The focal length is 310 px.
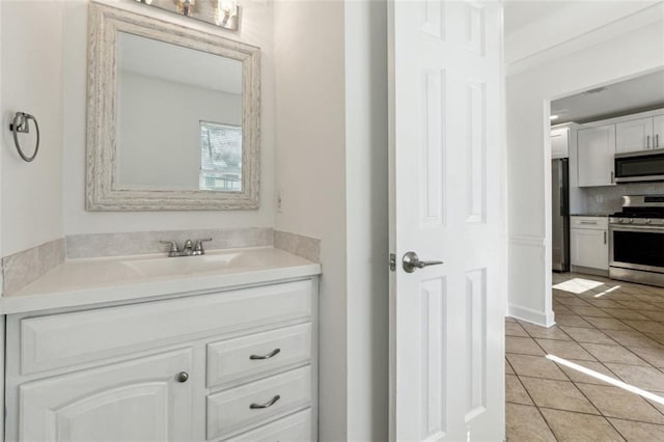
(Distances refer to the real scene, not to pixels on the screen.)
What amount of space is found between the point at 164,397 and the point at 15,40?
1153 mm

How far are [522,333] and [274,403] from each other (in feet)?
8.49

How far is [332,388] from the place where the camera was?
4.00 feet

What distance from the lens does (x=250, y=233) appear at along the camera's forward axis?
1.76 m

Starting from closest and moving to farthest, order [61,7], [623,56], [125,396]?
[125,396]
[61,7]
[623,56]

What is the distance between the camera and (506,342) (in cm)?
268

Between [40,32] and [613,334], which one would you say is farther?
[613,334]

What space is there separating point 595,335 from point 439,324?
8.27 feet

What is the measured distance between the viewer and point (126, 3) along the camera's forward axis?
1467 mm

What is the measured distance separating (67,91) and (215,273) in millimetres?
1060

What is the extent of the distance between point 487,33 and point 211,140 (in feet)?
4.69

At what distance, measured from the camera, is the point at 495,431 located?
1448mm

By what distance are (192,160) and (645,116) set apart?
19.6ft

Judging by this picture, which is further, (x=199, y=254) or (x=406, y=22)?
(x=199, y=254)

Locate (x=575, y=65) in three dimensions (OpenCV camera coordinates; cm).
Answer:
(219, -140, 282)

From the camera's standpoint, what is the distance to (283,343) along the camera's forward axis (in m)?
1.22

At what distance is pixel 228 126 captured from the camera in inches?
67.2

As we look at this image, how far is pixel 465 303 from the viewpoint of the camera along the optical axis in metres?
1.32

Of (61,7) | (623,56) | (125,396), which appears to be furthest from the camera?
(623,56)

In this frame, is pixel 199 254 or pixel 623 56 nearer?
pixel 199 254

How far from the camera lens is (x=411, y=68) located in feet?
3.70

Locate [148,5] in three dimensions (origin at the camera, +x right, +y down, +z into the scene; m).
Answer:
(-0.89, -1.04, 1.52)

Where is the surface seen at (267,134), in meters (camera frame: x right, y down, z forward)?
(-0.37, -0.50, 1.80)
